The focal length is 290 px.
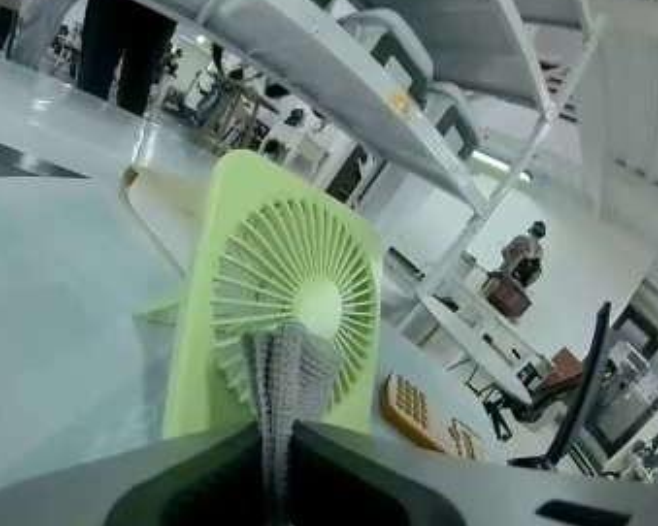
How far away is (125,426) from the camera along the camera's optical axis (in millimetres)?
107

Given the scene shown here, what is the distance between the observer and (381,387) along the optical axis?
29.6cm

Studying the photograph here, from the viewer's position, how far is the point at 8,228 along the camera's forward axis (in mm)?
133

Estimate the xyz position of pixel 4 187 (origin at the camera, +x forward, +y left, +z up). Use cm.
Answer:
(15.3, 27.1, 7.0)

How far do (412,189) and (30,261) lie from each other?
143.7 centimetres

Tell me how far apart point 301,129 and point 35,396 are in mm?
4147

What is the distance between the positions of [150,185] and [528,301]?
228.5 centimetres

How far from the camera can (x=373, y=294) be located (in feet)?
0.622

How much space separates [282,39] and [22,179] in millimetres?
594

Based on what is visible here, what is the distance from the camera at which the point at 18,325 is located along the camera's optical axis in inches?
3.89

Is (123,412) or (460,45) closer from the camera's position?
(123,412)

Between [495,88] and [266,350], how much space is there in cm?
132.5

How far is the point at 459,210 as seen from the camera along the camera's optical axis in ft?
16.238

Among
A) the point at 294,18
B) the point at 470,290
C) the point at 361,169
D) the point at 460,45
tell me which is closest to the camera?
the point at 294,18

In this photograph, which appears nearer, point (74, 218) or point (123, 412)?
point (123, 412)

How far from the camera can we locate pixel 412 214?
1475 mm

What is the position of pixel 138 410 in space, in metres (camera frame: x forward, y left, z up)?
(0.119, 0.095, -0.077)

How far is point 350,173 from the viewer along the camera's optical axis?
3.701 m

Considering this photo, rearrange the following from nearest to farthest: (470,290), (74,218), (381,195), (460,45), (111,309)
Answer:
1. (111,309)
2. (74,218)
3. (460,45)
4. (381,195)
5. (470,290)

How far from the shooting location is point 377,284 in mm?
195

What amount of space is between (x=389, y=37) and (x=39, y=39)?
2.402 m

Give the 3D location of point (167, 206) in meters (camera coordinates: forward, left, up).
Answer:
(0.245, 0.149, 0.055)

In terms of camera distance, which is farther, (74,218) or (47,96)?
(47,96)
